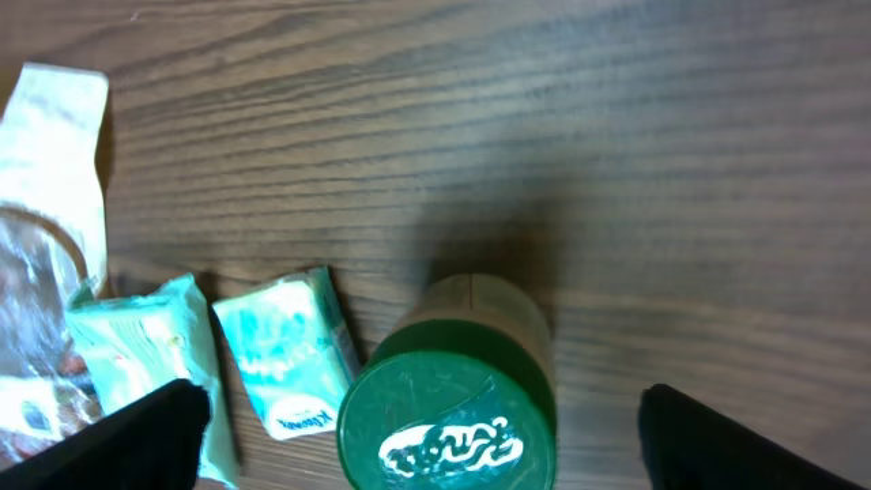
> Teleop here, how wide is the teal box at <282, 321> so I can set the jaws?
I'd put it at 0.052 meters.
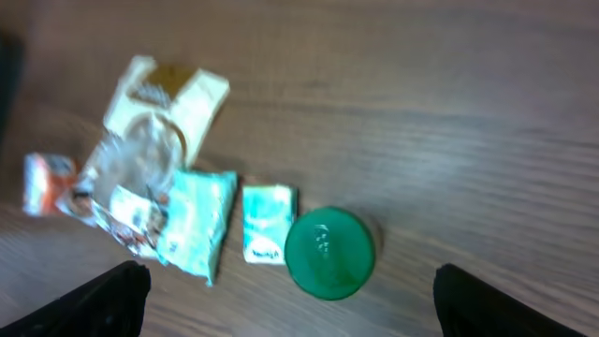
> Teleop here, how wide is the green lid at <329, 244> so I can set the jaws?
I'd put it at 0.064 meters.
